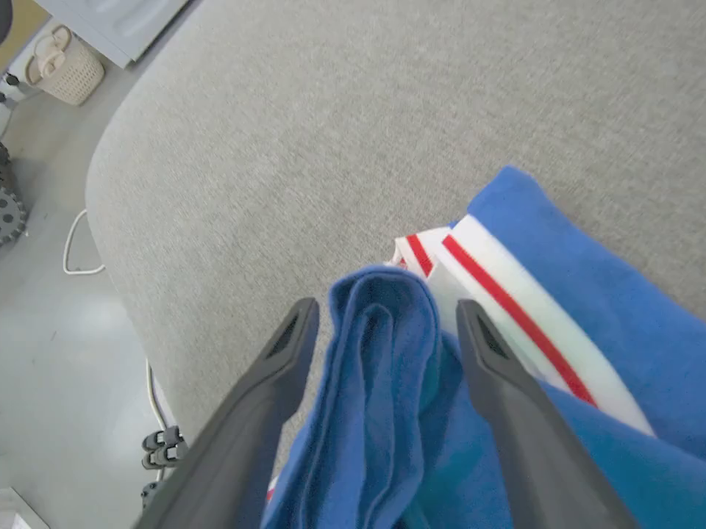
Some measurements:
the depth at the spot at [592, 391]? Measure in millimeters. It's roughly 103 mm from the lens.
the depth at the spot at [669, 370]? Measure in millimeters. It's roughly 95 mm from the lens.
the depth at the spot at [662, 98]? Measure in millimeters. It's roughly 129 mm from the lens.
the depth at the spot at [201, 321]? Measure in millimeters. It's roughly 229 mm from the lens.
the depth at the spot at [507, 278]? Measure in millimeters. It's roughly 113 mm from the lens.
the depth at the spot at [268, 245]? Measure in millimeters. It's roughly 210 mm from the lens.
